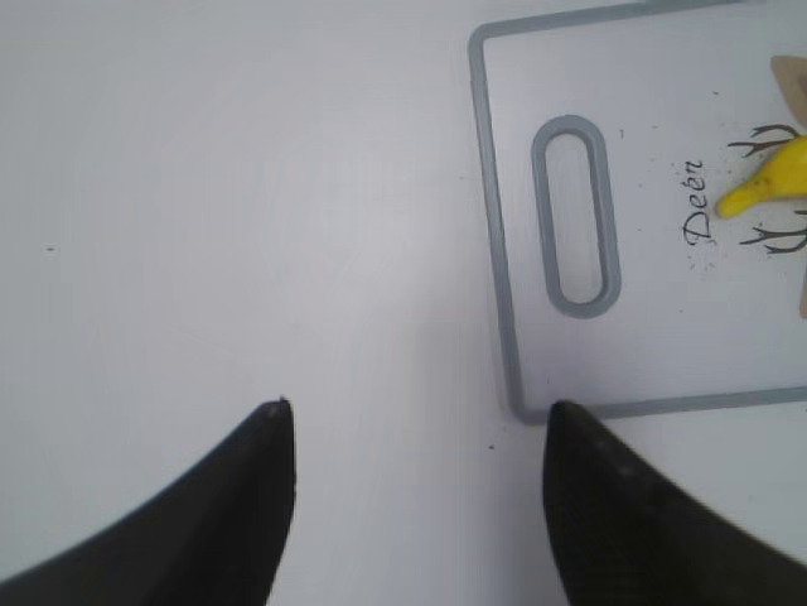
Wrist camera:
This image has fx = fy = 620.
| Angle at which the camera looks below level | 85° |
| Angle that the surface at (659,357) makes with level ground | 0° |
